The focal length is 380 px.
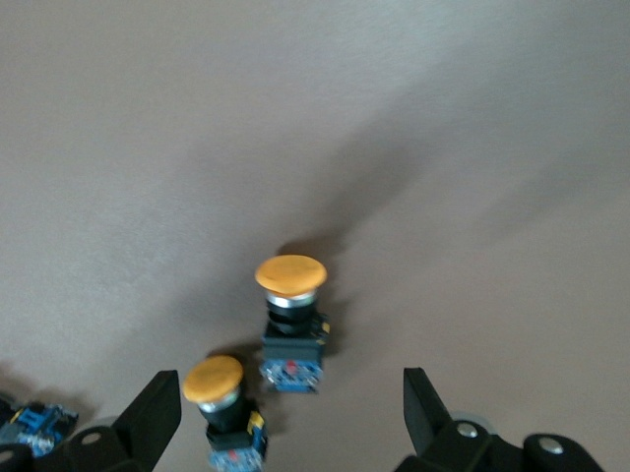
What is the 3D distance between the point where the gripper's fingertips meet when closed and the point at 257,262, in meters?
0.091

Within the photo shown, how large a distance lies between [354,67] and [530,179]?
11.5 centimetres

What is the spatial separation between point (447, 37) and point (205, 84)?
0.421ft

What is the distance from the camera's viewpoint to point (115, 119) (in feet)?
0.702

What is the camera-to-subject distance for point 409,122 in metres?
0.205

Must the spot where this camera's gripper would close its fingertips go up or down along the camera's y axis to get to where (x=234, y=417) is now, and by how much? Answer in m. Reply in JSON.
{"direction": "down", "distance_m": 0.058}

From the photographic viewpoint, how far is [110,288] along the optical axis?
0.823ft

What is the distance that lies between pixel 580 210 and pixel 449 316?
0.097 m

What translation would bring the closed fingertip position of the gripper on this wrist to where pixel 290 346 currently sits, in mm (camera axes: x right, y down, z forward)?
(-5, 4, 59)

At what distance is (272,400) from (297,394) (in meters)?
0.020

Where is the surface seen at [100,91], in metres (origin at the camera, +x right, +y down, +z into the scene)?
(-0.120, -0.081, 0.210)

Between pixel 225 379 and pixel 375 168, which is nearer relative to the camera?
pixel 375 168

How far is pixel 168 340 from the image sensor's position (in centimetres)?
26.1

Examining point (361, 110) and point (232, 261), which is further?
point (232, 261)

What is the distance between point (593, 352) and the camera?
9.60 inches

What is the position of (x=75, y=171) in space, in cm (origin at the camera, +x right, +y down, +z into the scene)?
(-14.4, -3.9, 22.5)

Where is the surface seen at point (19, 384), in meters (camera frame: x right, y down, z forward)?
(-0.223, 0.111, 0.283)

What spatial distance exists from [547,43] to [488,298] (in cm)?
14.3

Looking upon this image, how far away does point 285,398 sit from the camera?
27.1cm

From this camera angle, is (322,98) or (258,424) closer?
(322,98)

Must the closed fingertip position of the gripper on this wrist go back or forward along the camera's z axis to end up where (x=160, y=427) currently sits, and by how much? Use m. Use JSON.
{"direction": "back", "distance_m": 0.033}

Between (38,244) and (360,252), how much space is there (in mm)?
206

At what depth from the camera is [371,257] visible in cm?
23.2

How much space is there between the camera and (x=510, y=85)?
19.6 centimetres

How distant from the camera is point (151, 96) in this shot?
0.685ft
